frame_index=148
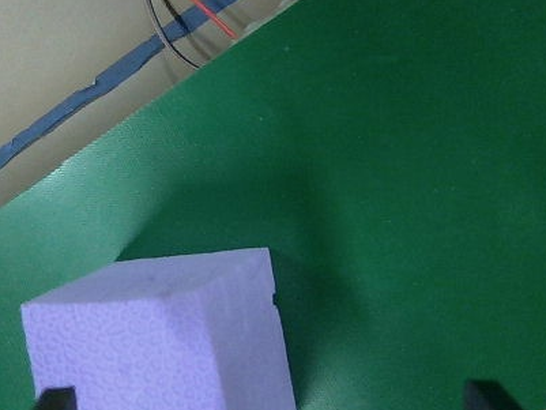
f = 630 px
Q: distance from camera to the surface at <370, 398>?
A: 21.7 centimetres.
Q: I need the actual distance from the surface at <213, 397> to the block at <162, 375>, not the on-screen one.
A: 1.5 centimetres.
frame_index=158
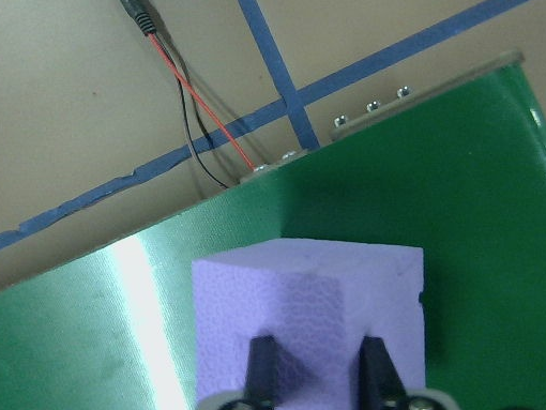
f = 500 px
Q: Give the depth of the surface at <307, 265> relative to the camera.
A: 16.4 centimetres.
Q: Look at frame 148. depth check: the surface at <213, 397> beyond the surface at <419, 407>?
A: Nope.
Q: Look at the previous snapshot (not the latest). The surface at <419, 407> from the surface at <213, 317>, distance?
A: 8.3 centimetres.
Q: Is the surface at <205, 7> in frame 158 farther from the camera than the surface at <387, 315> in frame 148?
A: Yep.
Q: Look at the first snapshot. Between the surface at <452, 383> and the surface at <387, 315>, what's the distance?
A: 2.9 centimetres.
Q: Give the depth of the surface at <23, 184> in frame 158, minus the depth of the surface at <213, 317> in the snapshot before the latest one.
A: 15.0 centimetres.
